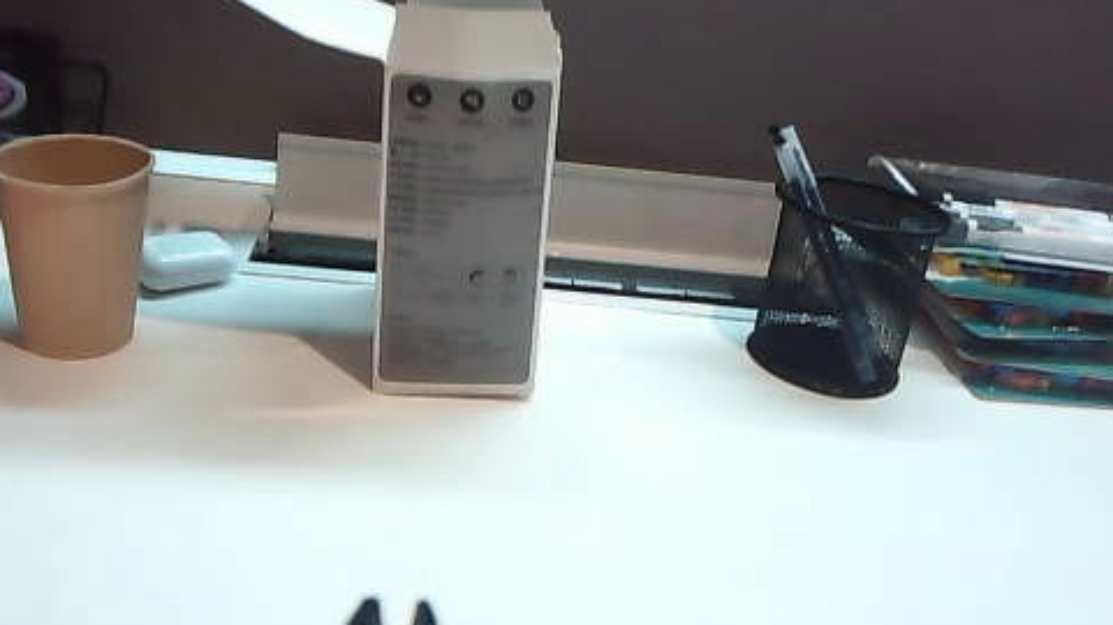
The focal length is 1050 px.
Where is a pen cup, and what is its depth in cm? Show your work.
Position in the image: (843, 283)
Opposite edges: (805, 385), (870, 184)
Span in the image = sqrt((870 - 805)^2 + (385 - 184)^2) = 211 px
True span: about 12.1 cm
Depth = focal length * true span / span in the image = 1050 * 12.1 / 211 = 60.2 cm
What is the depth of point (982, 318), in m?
0.61
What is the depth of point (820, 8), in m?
0.70
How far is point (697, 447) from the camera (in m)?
0.50
